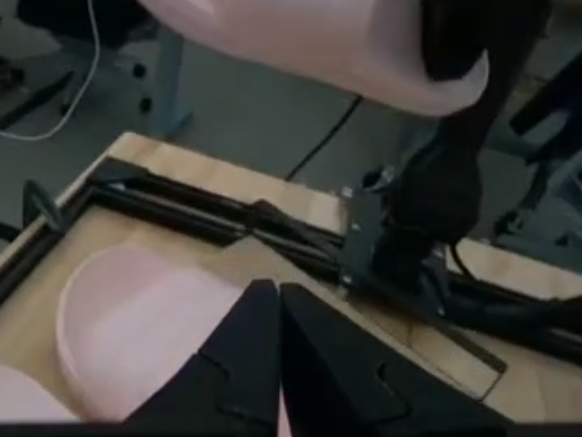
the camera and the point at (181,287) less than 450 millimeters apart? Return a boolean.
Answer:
True
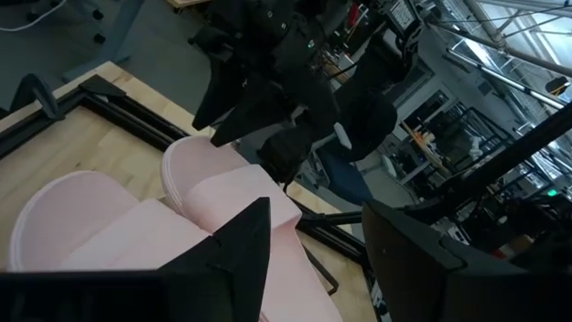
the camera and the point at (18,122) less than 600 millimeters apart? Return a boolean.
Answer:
True
